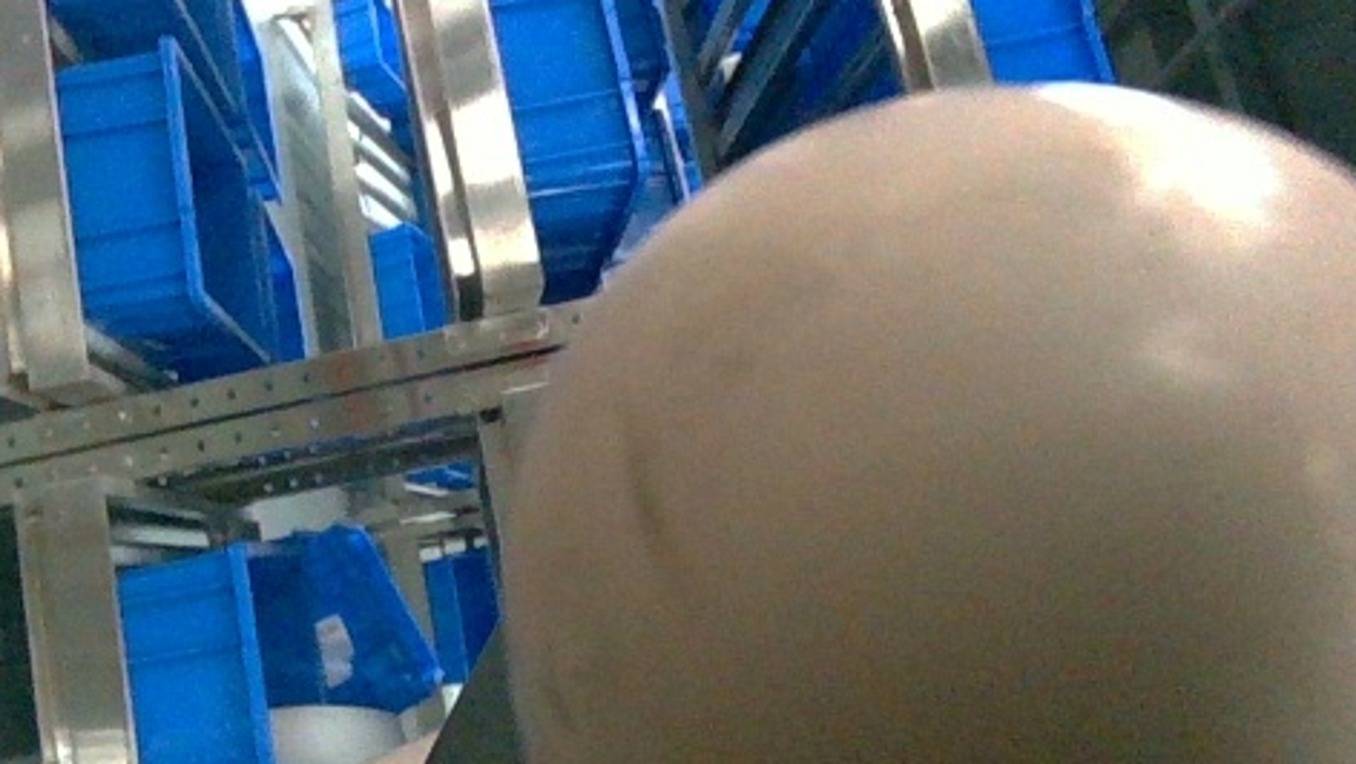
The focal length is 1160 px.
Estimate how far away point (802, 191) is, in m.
0.06
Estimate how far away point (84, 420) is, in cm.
149.6
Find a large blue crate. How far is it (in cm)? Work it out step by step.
Pixel: (191, 636)
Endpoints: (137, 722), (262, 703)
Size in the image = sqrt((262 - 137)**2 + (722 - 703)**2) = 126 px
Real size ~ 14.8 cm
Depth = focal length * real size / size in the image = 1160 * 14.8 / 126 = 136.3 cm
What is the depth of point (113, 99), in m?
1.47
